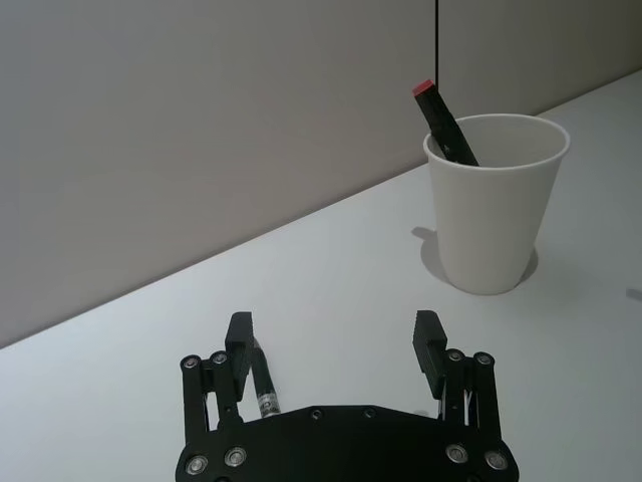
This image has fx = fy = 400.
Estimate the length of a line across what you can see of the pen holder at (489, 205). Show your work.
Real size ≈ 13.1 cm
Edges: (496, 114), (496, 293)
Apparent size = 293 - 114 = 179 px
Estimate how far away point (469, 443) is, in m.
0.105
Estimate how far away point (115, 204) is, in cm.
34.1
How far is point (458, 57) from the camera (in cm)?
44.4
